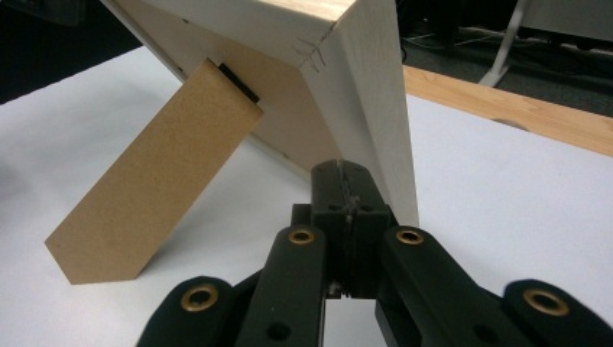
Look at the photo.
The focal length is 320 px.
Q: Which has the lower depth value, the spot at pixel (x=122, y=258) or the spot at pixel (x=344, y=99)?
A: the spot at pixel (x=344, y=99)
Q: How distant is the spot at pixel (x=122, y=258) from the spot at pixel (x=344, y=99)? I need it in cm.
A: 21 cm
Q: Find the depth of the spot at pixel (x=278, y=55). I need it in cm.
A: 10 cm
Q: Which is further into the scene, the spot at pixel (x=421, y=203) or the spot at pixel (x=116, y=323)?
A: the spot at pixel (x=421, y=203)
Q: Can you estimate how far the spot at pixel (x=421, y=203) is from the spot at pixel (x=116, y=323)? I need it in cm.
A: 24 cm
